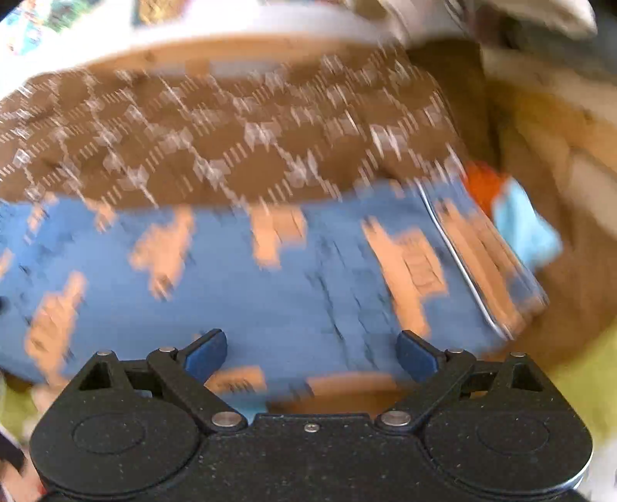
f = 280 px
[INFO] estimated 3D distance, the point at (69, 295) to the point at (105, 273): 3.5 cm.
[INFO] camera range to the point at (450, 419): 5.2 cm.
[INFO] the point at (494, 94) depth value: 37.2 cm.
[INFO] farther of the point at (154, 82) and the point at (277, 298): The point at (154, 82).
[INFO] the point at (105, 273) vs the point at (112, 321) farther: The point at (105, 273).
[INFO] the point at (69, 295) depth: 16.1 cm.
